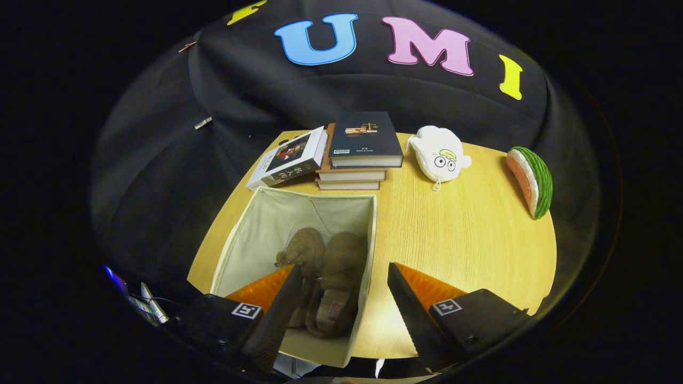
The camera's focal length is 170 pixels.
the depth at the spot at <288, 161>?

The spot at <288, 161> sits about 429 millimetres away.

the depth at the spot at <320, 145>?

The spot at <320, 145> sits about 426 millimetres away.

the depth at the spot at <301, 151>?

The spot at <301, 151> sits about 434 millimetres away.

